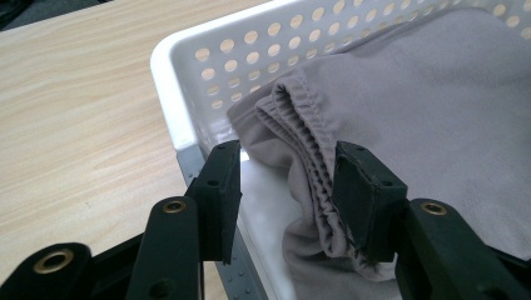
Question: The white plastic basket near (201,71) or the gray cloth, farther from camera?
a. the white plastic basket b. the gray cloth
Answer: b

